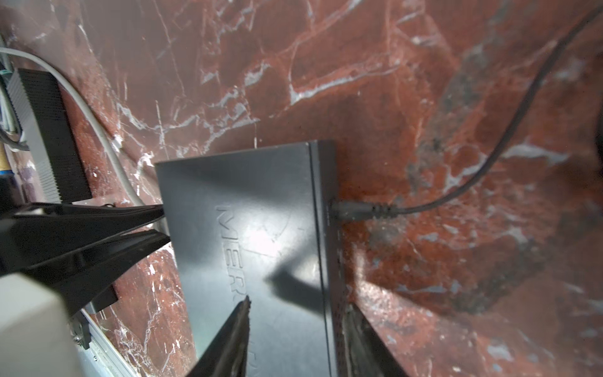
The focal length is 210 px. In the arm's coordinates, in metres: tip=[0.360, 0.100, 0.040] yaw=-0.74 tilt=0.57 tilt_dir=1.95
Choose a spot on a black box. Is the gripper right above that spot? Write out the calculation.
Black box: pixel (254, 229)
Spot straight below the gripper: (296, 305)
Offset right in the image: about -0.023 m
Offset up in the image: about 0.031 m
Image right, in the arm's axes = (cos(yaw), sin(yaw)) = (cos(-0.74), sin(-0.74)) = (0.738, -0.674)
Image up, in the arm's axes = (-sin(yaw), cos(yaw)) = (0.674, 0.738)
Move = offset right * image right + offset up * image up = -0.023 * (0.738, -0.674) + 0.031 * (0.674, 0.738) = (0.004, 0.038) m
Goal = tip + move = (0.360, 0.100) + (0.004, 0.038) = (0.364, 0.138) m
Distance to move = sqrt(0.004^2 + 0.038^2) = 0.038 m
Lined up (within 0.02 m)? 0.038 >= 0.02, so no
